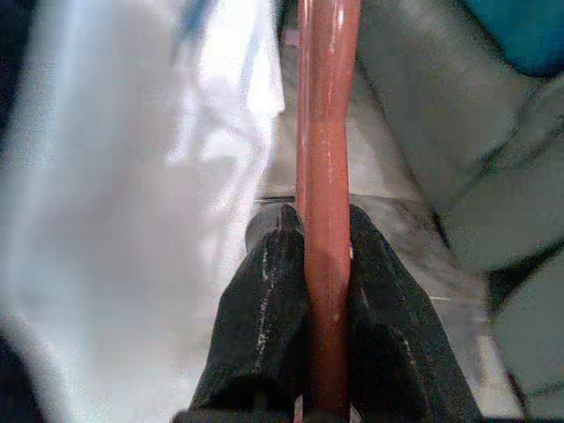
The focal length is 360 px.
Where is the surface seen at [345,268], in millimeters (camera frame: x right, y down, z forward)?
(12, 11, 66)

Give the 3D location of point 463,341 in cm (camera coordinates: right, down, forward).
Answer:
(40.2, 29.6, 78.7)

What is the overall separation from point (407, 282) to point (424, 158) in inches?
35.69

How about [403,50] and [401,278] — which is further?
[403,50]

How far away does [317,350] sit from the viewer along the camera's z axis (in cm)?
6.4

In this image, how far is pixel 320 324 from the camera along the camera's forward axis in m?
0.064

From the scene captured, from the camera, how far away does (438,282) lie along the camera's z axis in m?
0.847

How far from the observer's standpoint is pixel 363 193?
3.142 feet

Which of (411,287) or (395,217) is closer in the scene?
(411,287)

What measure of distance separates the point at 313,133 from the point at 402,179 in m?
0.993

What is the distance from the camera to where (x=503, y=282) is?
767mm

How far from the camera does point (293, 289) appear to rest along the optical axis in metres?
0.061

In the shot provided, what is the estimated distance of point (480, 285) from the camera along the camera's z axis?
0.851 metres

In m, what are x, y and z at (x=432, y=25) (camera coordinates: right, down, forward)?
(0.360, -0.435, 0.846)

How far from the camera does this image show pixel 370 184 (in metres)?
0.979

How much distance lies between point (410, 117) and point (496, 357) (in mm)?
597

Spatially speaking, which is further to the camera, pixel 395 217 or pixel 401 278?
pixel 395 217

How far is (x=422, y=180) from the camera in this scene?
91.6 centimetres
